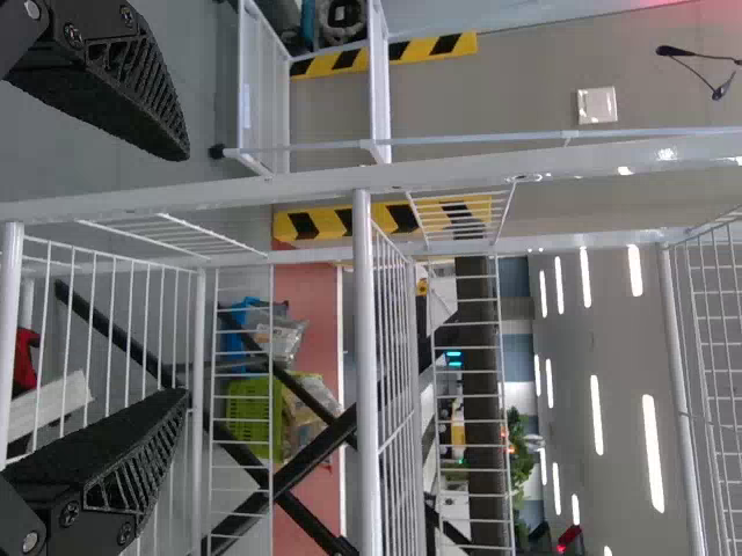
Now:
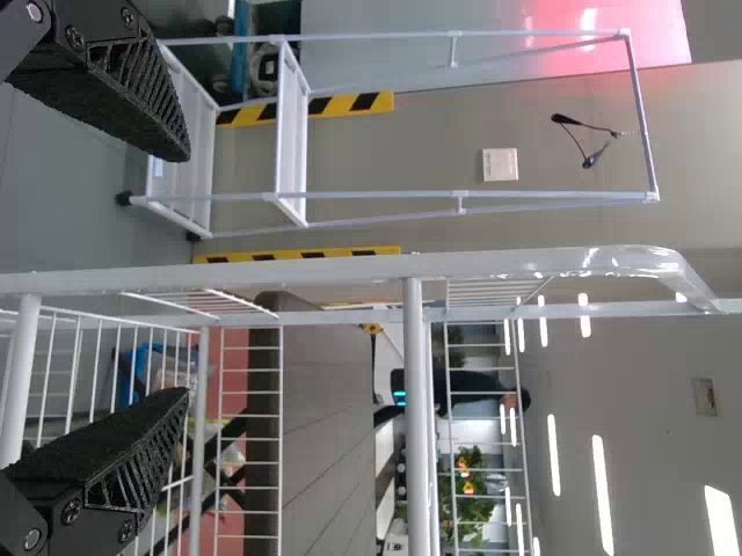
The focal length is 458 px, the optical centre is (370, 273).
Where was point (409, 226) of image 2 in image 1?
hidden
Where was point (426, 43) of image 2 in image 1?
out of view
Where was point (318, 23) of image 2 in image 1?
out of view
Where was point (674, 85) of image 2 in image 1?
out of view
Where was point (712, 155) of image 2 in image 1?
out of view
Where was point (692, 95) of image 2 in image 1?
out of view
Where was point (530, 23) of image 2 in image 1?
out of view
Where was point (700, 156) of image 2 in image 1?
out of view
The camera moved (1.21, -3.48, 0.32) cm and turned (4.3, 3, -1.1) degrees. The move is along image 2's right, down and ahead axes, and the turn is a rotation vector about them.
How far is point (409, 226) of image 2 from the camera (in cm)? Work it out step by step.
Same point in image 1: hidden, so can't triangulate
Depth ≈ 160.2 cm
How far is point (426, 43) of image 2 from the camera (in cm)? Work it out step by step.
Same point in image 1: out of view, so can't triangulate
Depth ≈ 181.7 cm
